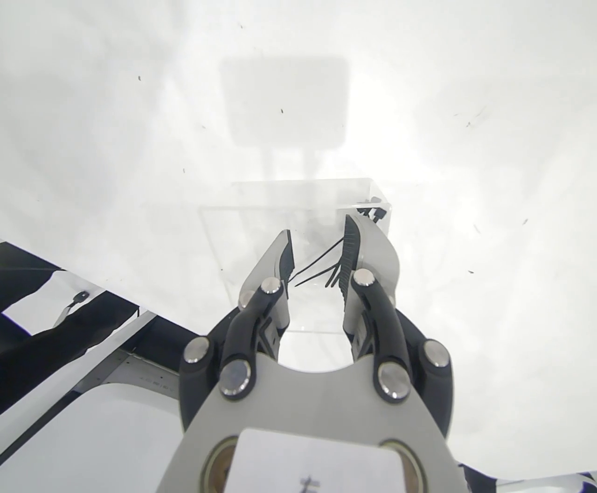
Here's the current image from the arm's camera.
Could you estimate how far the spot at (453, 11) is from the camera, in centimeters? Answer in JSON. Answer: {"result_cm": 9.1}
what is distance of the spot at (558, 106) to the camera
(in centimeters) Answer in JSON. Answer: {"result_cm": 10.4}
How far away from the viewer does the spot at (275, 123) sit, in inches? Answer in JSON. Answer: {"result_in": 4.6}
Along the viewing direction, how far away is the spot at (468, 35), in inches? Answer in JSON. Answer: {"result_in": 3.7}
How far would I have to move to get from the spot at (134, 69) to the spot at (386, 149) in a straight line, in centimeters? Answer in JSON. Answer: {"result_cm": 14.2}
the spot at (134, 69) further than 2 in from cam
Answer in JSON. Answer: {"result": true}
